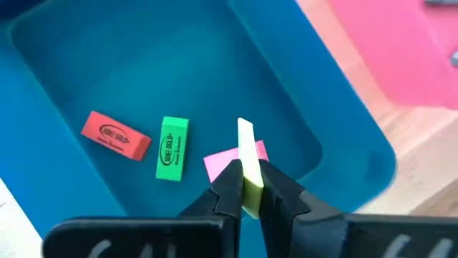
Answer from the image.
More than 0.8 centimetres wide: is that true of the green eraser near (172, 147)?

yes

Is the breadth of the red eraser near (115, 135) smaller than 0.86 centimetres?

no

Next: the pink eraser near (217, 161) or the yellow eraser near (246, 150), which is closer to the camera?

The yellow eraser, by the look of it.

